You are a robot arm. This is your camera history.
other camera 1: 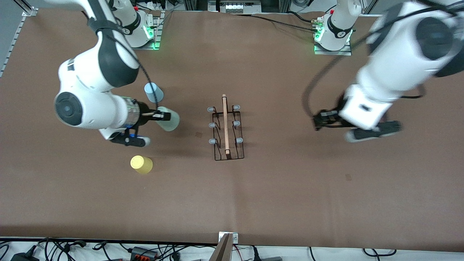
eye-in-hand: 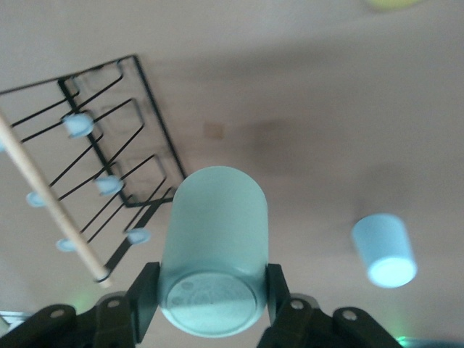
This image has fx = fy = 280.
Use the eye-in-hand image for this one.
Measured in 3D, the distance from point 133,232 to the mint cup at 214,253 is 237 millimeters.
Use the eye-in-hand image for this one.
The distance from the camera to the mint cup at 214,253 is 137 millimeters.
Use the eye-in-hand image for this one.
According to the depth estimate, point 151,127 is 420 millimeters from the camera.
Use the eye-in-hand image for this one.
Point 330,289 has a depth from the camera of 520 millimeters.
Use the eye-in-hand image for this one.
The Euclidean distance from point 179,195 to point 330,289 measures 441 millimeters.
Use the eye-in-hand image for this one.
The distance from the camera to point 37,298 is 726 millimeters.
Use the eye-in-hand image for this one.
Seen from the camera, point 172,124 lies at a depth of 411 millimeters.
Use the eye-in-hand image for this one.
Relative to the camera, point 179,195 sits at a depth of 192 millimeters.
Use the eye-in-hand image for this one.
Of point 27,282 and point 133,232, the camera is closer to point 133,232.
